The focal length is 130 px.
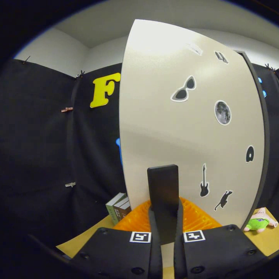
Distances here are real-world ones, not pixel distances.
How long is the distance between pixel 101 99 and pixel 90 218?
1.030 m

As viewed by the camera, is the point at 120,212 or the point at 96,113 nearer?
the point at 120,212

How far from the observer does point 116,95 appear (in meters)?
0.816

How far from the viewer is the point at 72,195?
0.771 meters

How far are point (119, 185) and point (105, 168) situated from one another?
159 mm

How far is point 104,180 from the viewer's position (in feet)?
2.704

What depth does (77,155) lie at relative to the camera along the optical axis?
2.813 feet

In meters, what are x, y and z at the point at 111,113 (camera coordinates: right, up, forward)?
(-0.193, 0.195, 0.825)

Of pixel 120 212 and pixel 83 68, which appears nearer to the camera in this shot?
pixel 120 212

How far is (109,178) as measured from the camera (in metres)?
0.815

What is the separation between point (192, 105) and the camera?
143mm

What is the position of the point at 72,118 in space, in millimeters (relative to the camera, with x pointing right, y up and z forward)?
(-536, 190, 896)

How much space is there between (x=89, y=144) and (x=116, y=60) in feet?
2.594

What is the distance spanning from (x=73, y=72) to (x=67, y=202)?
49.27 inches

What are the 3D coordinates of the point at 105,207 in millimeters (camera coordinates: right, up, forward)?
(-294, -577, 811)

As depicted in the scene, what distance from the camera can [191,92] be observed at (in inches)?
5.65

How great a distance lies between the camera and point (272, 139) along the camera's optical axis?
0.526 metres

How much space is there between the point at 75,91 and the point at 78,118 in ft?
0.999

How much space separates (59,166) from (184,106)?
92.4 centimetres

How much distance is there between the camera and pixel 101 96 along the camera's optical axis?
0.853 m
